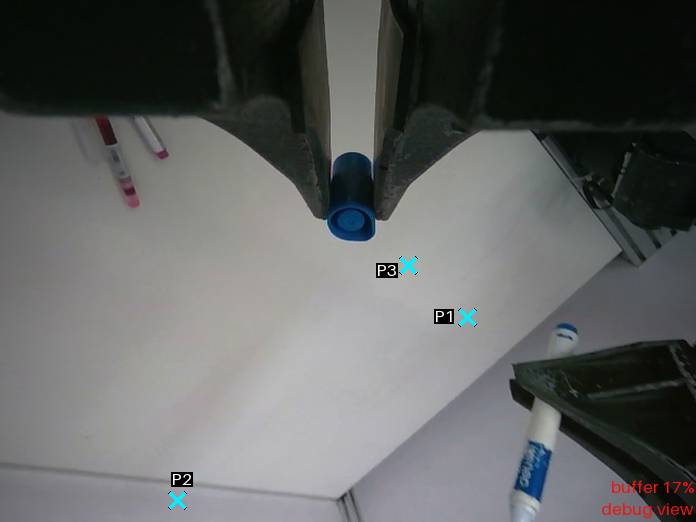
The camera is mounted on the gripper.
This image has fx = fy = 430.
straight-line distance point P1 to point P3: 6.5 inches
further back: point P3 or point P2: Point P2
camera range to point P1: 25.2 inches
